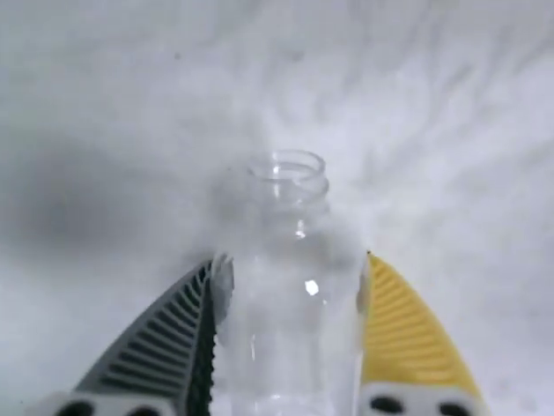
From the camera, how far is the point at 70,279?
13.4 centimetres

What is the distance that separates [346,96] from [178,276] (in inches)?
3.14

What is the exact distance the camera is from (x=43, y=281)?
134 millimetres

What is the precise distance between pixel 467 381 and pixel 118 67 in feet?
0.37

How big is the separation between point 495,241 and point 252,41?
0.10 m

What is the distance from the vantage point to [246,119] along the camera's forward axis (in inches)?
4.54

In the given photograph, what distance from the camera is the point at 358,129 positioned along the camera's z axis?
118 mm

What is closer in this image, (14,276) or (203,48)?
(203,48)

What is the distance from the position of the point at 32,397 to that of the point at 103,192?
94 mm

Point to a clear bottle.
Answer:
(288, 203)

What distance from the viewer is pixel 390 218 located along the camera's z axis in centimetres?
13.0

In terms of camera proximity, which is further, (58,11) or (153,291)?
(153,291)

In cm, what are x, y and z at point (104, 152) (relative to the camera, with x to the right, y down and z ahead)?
(-5.1, -1.6, 11.8)

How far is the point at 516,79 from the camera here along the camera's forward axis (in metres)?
0.12

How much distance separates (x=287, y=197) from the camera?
0.12m

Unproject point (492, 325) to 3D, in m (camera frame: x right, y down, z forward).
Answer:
(0.082, 0.045, 0.152)

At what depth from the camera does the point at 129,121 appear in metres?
0.11
